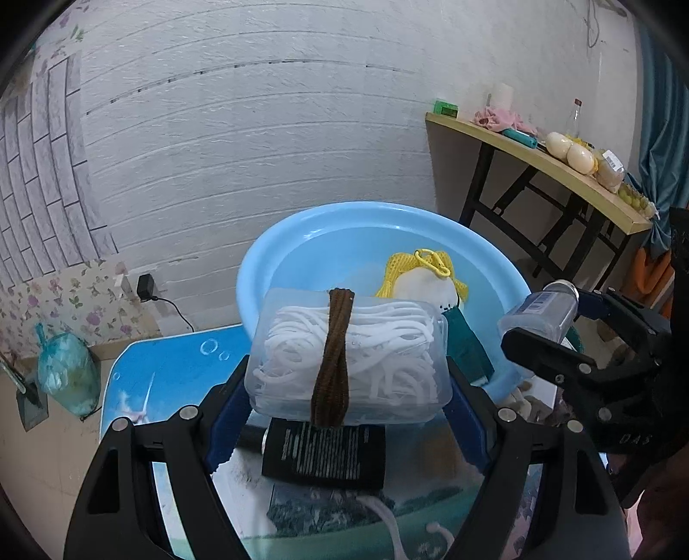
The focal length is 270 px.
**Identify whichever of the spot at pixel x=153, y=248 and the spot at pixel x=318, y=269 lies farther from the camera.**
spot at pixel x=153, y=248

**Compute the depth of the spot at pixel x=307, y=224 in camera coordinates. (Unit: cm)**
27.3

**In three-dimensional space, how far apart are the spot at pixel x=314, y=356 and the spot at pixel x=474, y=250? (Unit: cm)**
23.8

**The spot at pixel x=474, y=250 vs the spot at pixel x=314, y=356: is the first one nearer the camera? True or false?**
false

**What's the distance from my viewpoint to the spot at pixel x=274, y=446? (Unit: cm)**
16.2

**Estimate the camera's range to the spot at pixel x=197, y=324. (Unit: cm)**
80.8

